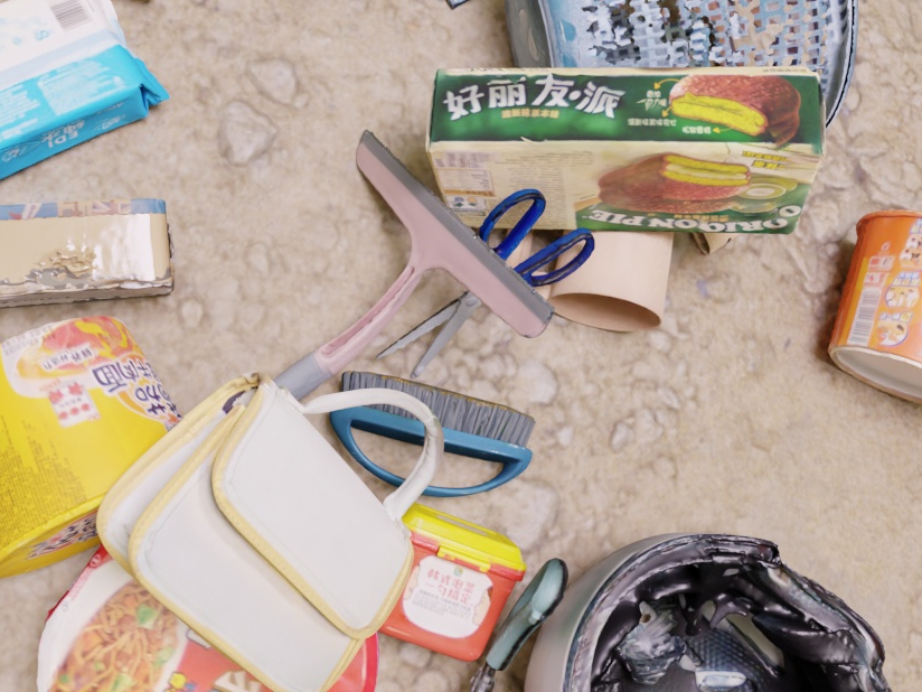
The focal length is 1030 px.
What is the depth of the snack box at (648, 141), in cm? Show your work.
Edge pixels: (427, 149), (822, 149)
Real size across the view ≈ 25.7 cm
Size in pixels = 822 - 427 = 395 px
Depth = focal length * real size / size in pixels = 1030 * 25.7 / 395 = 67.0 cm
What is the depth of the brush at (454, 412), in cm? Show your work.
Edge pixels: (331, 413), (526, 467)
Real size across the view ≈ 13.8 cm
Size in pixels = sqrt((526 - 331)^2 + (467 - 413)^2) = 202 px
Depth = focal length * real size / size in pixels = 1030 * 13.8 / 202 = 70.4 cm
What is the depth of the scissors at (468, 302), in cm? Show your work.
Edge pixels: (376, 357), (541, 193)
Real size across the view ≈ 15.6 cm
Size in pixels = sqrt((541 - 376)^2 + (357 - 193)^2) = 233 px
Depth = focal length * real size / size in pixels = 1030 * 15.6 / 233 = 69.0 cm
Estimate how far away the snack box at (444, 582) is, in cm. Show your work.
Edge pixels: (471, 523), (424, 648)
Real size across the view ≈ 8.7 cm
Size in pixels = sqrt((471 - 424)^2 + (648 - 523)^2) = 134 px
Depth = focal length * real size / size in pixels = 1030 * 8.7 / 134 = 66.9 cm
